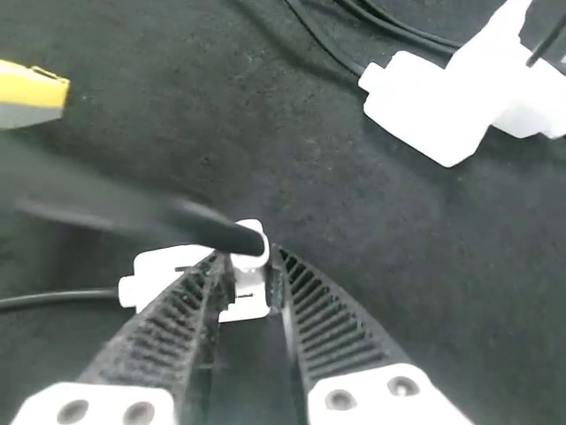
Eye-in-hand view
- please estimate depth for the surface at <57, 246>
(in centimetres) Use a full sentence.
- The camera's distance to the surface at <57, 246> comes out to 16.2 cm.
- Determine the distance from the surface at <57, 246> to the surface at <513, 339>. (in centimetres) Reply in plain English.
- Straight-line distance, the surface at <57, 246> to the surface at <513, 339>: 19.3 cm.
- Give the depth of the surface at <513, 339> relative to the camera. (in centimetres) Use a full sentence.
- The estimated depth of the surface at <513, 339> from the camera is 17.1 cm.
